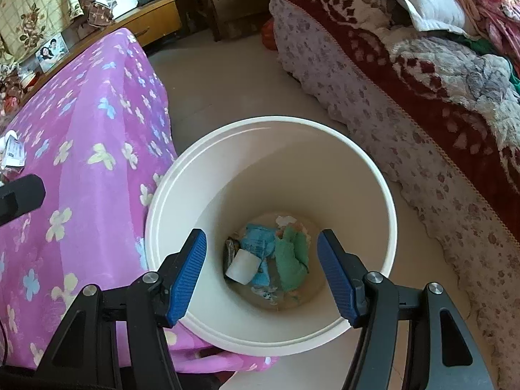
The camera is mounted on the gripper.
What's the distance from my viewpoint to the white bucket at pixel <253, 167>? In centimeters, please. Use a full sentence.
Looking through the camera, the white bucket at pixel <253, 167> is about 33.8 centimeters away.
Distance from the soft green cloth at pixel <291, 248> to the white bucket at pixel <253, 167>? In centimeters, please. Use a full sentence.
The white bucket at pixel <253, 167> and the soft green cloth at pixel <291, 248> are 16.7 centimeters apart.
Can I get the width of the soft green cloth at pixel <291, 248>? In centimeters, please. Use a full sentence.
The physical width of the soft green cloth at pixel <291, 248> comes out to 5.9 centimeters.
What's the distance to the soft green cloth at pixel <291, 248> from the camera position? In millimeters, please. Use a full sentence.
The range from the camera to the soft green cloth at pixel <291, 248> is 388 millimeters.
